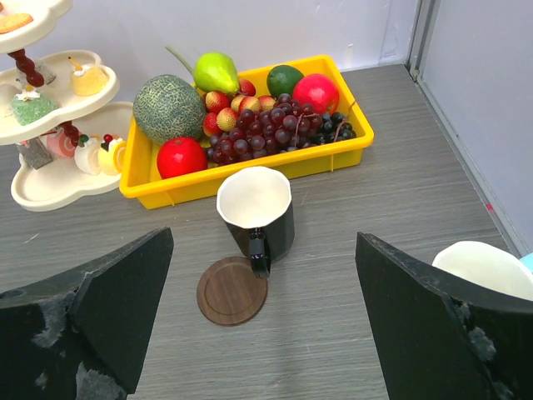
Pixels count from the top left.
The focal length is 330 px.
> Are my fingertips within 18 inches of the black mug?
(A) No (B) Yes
(B) Yes
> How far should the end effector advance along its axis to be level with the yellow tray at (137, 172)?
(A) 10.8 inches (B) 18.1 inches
(A) 10.8 inches
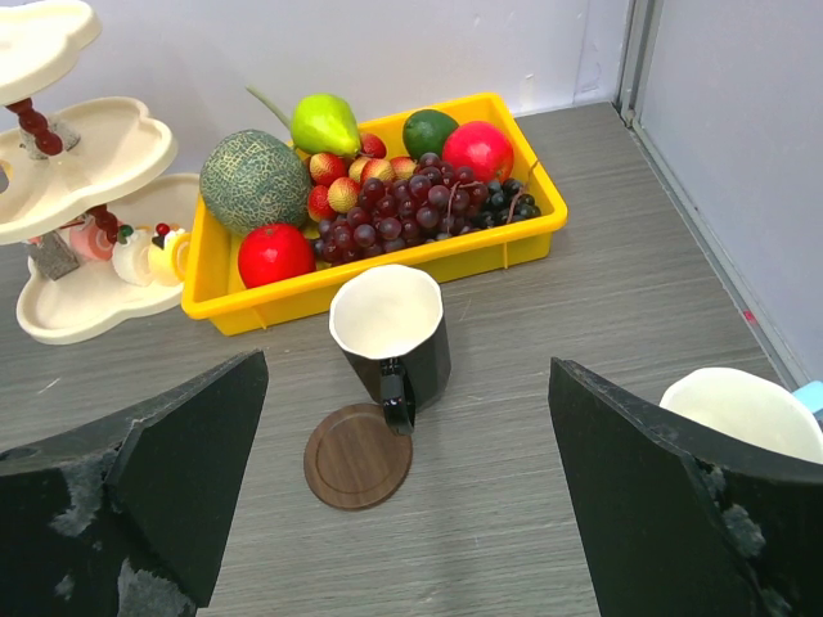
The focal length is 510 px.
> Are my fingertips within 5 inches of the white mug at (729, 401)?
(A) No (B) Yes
(A) No
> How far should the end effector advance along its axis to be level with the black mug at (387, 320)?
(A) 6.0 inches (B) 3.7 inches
(A) 6.0 inches
